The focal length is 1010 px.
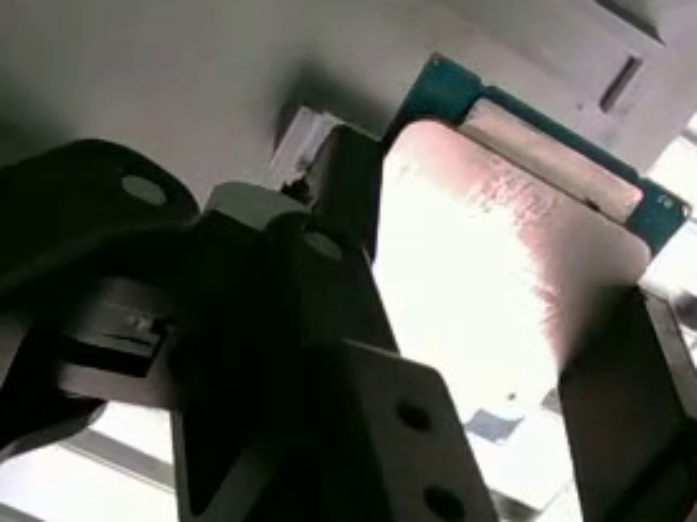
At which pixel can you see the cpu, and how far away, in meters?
(503,252), 0.151 meters

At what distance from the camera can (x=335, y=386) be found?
0.295 feet

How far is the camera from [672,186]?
23.0 centimetres

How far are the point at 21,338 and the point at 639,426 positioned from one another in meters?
0.081

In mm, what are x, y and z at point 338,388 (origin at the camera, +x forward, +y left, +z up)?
(90, 1, -11)

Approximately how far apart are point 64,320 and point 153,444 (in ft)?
0.591

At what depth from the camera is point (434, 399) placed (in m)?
0.093

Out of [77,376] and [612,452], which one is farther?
[612,452]

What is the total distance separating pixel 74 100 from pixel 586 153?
124mm

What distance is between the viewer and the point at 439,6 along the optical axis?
206 millimetres

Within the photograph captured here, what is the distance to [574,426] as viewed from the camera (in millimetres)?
152

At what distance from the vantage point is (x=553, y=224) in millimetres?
149

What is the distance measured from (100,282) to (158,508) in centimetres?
19.9

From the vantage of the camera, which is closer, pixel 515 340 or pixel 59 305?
pixel 59 305

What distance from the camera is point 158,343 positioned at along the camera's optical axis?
118 mm

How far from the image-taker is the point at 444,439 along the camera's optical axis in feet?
0.290

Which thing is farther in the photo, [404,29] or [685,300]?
[685,300]

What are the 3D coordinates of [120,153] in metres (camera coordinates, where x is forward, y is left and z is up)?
(0.120, 0.026, 0.012)
